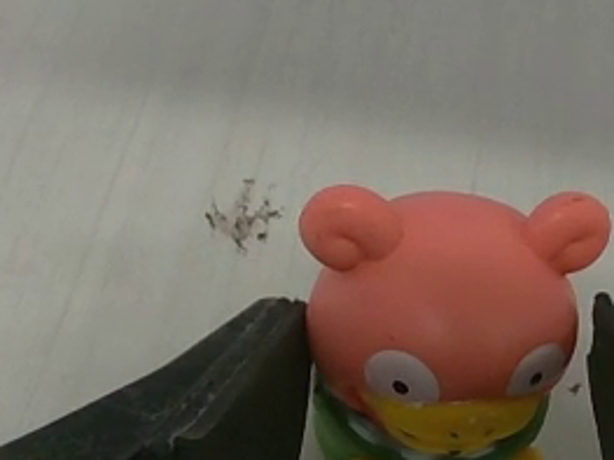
How much distance separates the camera from the pink round-eared toy at (442, 344)?
125 mm
ok so the point at (29, 330) and the point at (68, 113), which one is further away from the camera in this shot
the point at (68, 113)
What's the depth of the point at (353, 12) in this frame?
243 mm
Work out how far the point at (468, 309) is from the pink round-eared toy at (442, 344).
6 mm
At what distance from the camera does the point at (400, 253) appear?
130 mm
